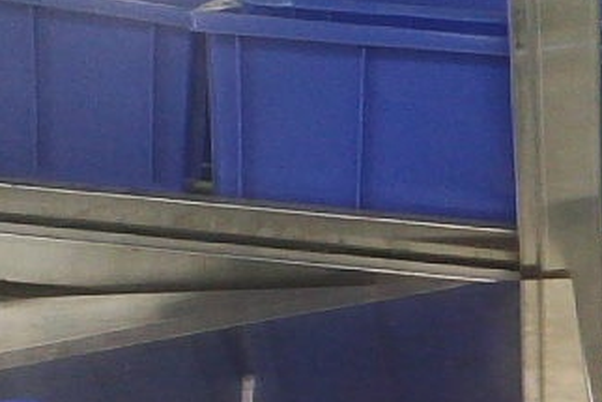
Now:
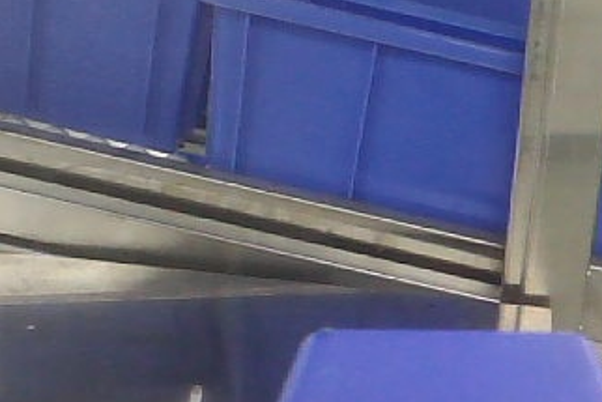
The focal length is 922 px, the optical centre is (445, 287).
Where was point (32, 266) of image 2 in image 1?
[53, 305]
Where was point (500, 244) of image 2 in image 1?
[512, 229]
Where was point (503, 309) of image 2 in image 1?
[523, 286]
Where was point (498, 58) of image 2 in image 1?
[485, 44]
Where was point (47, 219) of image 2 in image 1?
[64, 263]
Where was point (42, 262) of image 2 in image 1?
[62, 303]
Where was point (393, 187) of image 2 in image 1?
[400, 191]
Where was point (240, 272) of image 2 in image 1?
[257, 290]
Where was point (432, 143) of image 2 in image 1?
[432, 140]
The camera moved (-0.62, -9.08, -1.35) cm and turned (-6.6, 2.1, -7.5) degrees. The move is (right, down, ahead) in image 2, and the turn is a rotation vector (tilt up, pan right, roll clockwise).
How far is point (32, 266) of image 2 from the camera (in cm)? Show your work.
Same point in image 1: (53, 305)
Lens distortion: small
With the camera's turn undone = (53, 305) rotated by (6.6, -2.1, 7.5) degrees = (17, 143)
Shift in y = 143 - 266 = -123 px
Pixels from centre = 143 - 287 = -144 px
Depth = (focal length * move down - pixels from centre * move ahead) / shift = (922 * (-9.08) - (-144) * (-1.35)) / (-123) = (-8371.76 - 194.4) / (-123) = -8566.16 / (-123) = 69.6 cm
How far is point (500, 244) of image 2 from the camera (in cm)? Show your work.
Same point in image 1: (512, 229)
Lens distortion: small
With the camera's turn undone = (512, 229) rotated by (6.6, -2.1, 7.5) degrees = (493, 129)
Shift in y = 129 - 244 = -115 px
Pixels from centre = 129 - 287 = -158 px
Depth = (focal length * move down - pixels from centre * move ahead) / shift = (922 * (-9.08) - (-158) * (-1.35)) / (-115) = (-8371.76 - 213.3) / (-115) = -8585.06 / (-115) = 74.7 cm
